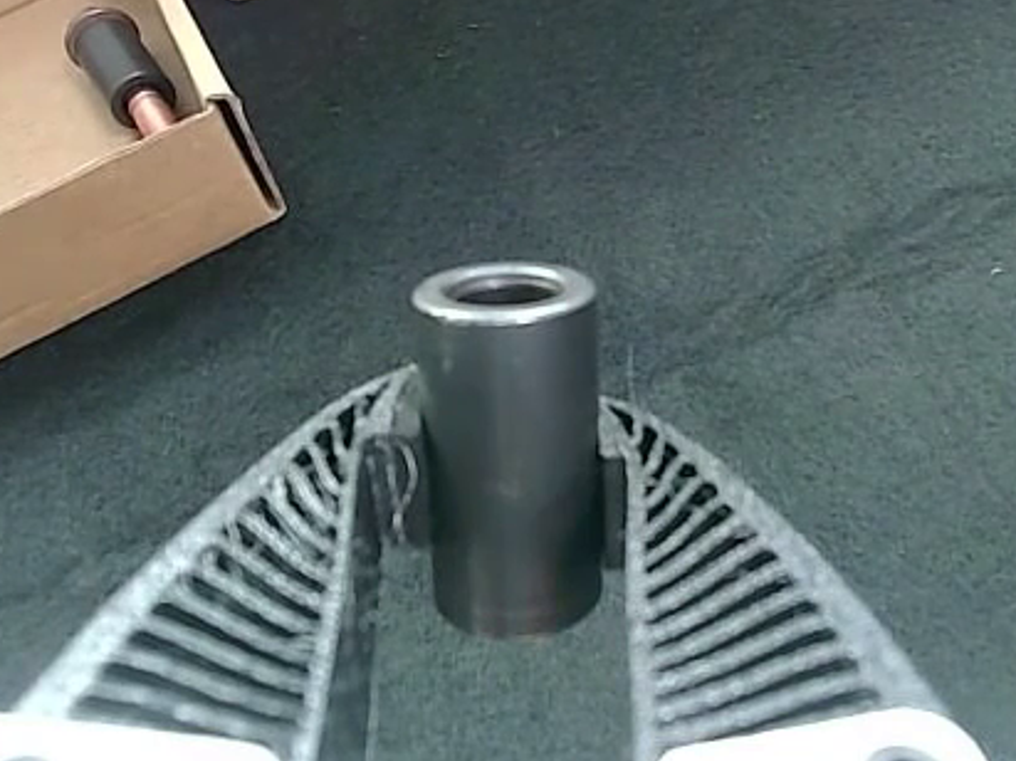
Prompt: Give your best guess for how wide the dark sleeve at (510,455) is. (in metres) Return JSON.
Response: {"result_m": 0.018}

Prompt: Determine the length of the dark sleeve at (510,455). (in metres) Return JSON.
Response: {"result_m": 0.041}

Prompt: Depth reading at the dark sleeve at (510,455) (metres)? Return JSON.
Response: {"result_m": 0.119}

